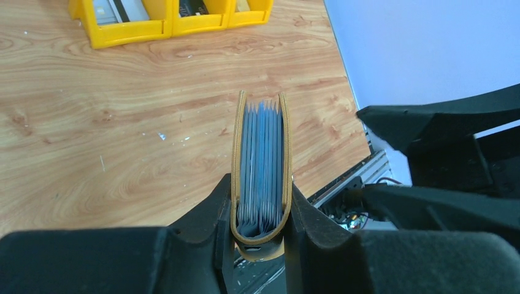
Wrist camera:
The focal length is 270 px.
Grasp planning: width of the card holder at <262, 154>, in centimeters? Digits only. 2.5
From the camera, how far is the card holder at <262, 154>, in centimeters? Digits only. 11.4
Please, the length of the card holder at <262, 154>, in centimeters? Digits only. 7.0
